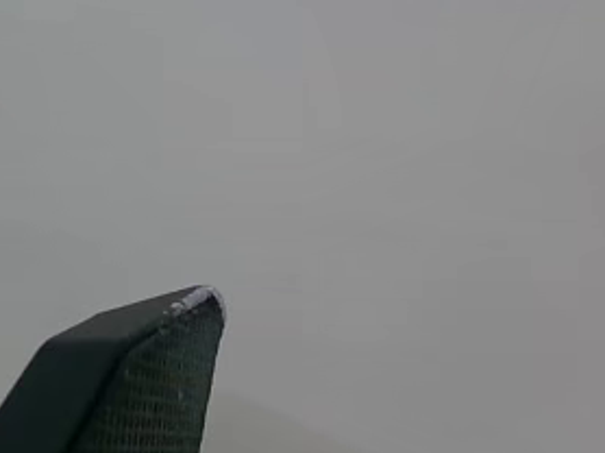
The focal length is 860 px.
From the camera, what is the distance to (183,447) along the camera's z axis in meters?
0.092

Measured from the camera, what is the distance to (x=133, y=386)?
77 millimetres

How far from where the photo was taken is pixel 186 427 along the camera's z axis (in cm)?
9.3

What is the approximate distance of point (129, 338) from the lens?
78 mm
